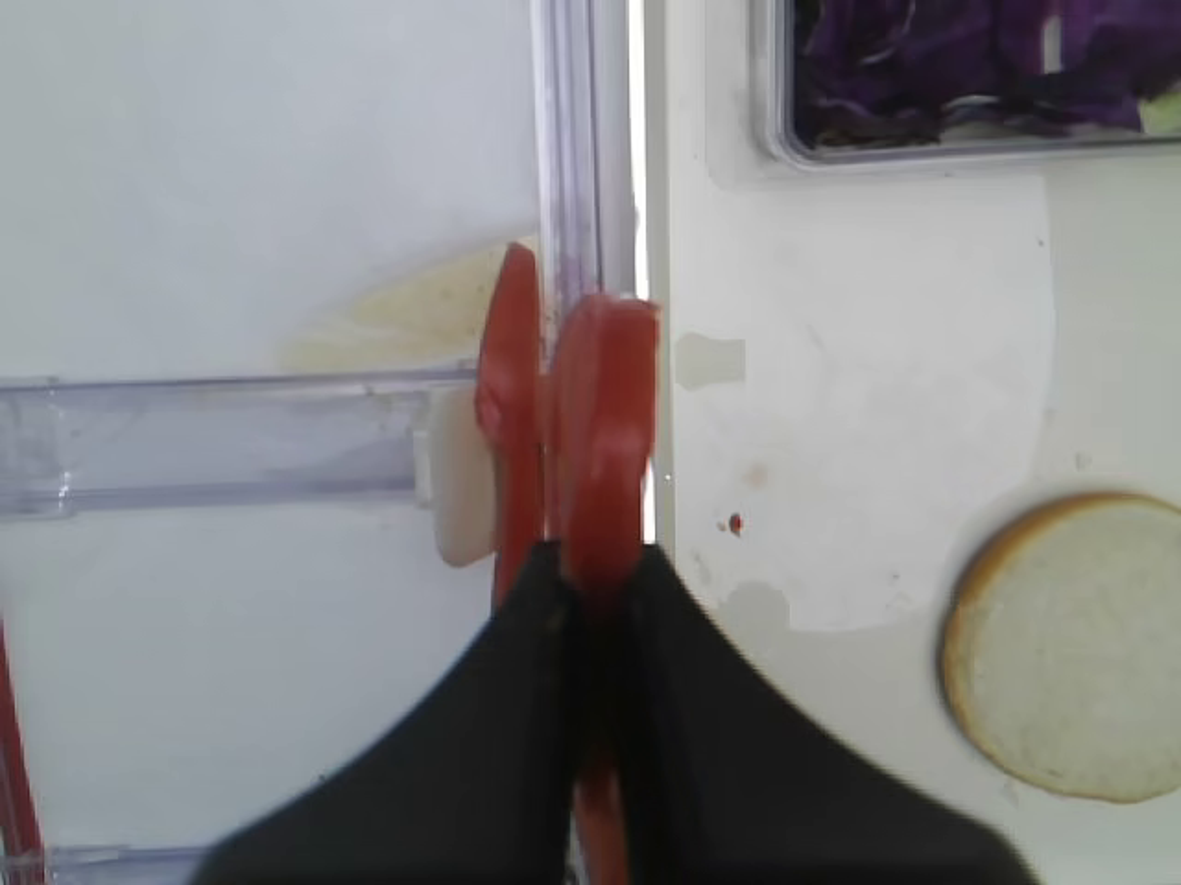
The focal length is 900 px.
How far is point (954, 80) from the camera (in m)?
0.203
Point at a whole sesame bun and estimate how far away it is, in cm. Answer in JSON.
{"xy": [1063, 625], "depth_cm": 24.3}
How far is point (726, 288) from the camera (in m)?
0.238
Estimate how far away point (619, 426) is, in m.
0.106
